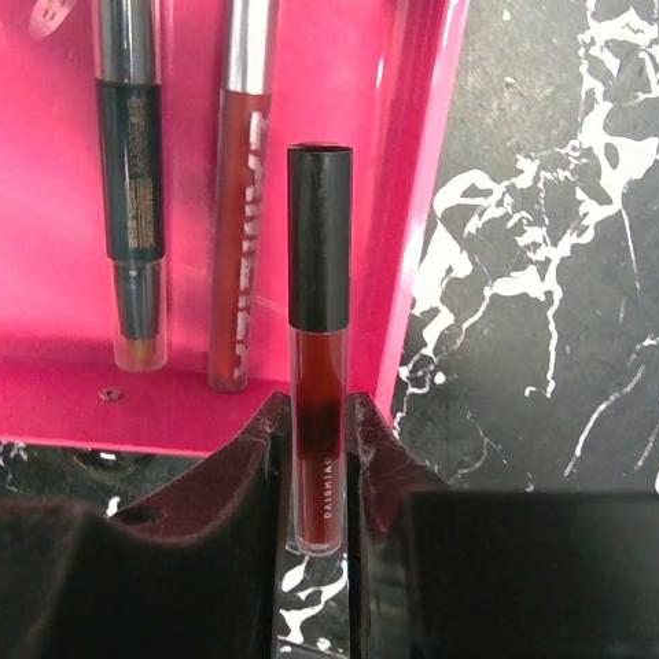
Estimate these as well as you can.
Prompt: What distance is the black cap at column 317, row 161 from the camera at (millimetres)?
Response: 119 mm

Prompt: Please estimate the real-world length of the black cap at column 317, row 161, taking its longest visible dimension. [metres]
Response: 0.040 m

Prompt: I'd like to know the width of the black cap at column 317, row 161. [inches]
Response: 0.5 in

